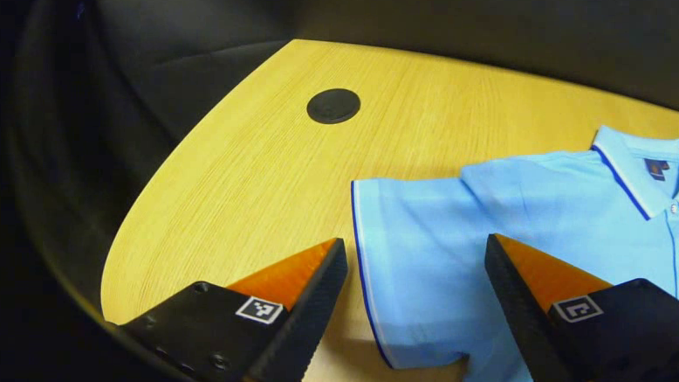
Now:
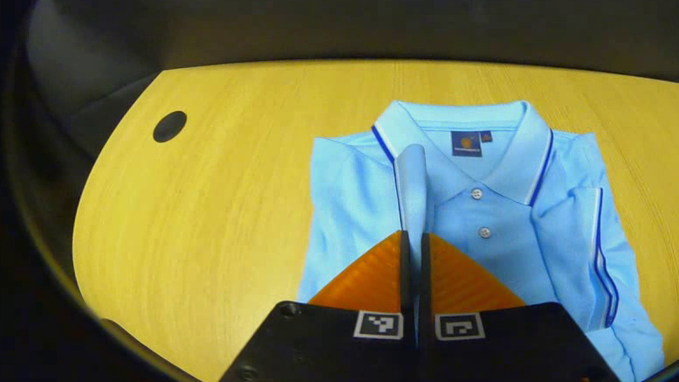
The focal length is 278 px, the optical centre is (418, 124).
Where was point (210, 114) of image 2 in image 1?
[397, 101]
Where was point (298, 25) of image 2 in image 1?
[513, 29]
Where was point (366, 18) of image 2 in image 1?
[579, 41]
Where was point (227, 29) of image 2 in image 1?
[422, 9]
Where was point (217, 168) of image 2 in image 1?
[440, 171]
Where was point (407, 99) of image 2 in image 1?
[604, 123]
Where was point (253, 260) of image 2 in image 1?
hidden
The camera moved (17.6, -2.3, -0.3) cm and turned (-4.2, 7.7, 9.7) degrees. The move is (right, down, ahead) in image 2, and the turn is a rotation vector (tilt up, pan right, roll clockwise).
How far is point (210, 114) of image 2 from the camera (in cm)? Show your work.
In image 1: (397, 101)
Lens distortion: too large to triangulate
Depth by eye ≈ 25.1 cm
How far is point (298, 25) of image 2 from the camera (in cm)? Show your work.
In image 1: (513, 29)
Lens distortion: too large to triangulate
Depth by eye ≈ 27.4 cm
